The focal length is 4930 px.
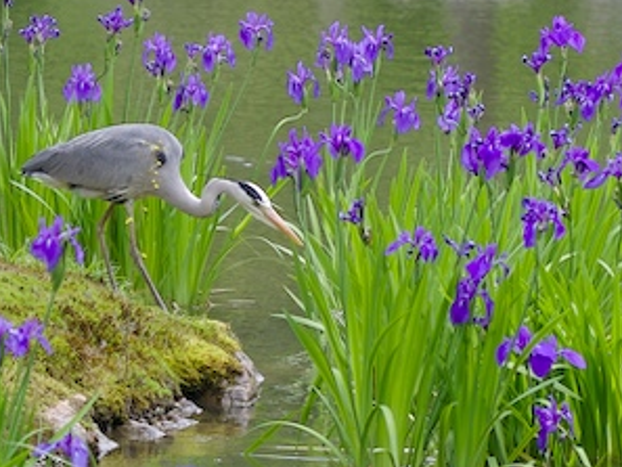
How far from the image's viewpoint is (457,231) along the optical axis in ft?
45.3

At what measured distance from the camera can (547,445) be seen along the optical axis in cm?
1366

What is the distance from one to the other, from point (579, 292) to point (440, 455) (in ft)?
2.04

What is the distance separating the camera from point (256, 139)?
26469 mm

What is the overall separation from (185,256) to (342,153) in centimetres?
275

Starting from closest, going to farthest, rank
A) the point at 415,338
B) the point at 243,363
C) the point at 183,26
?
the point at 415,338 < the point at 243,363 < the point at 183,26

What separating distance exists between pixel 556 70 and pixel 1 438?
23344mm

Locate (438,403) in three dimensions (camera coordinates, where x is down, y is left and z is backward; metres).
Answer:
(0.47, -0.35, -13.67)

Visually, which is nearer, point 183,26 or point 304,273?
point 304,273

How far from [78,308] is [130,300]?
0.60 m

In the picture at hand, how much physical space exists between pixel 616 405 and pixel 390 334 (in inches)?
34.3

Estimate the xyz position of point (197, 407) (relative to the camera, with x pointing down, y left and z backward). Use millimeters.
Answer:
(563, 366, -15960)

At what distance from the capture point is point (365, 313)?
538 inches

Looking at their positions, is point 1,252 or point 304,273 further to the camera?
point 1,252

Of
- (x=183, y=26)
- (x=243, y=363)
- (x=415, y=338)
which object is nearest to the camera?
(x=415, y=338)

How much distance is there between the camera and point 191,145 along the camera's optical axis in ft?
56.1

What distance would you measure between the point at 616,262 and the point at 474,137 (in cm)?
55

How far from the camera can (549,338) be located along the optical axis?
13.4 m

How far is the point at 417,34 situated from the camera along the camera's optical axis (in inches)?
1478

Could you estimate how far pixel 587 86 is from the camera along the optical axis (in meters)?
15.0

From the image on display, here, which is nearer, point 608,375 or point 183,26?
point 608,375

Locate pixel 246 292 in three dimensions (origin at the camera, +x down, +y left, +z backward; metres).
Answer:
(0.23, 0.26, -19.61)

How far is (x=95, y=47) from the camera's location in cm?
3334
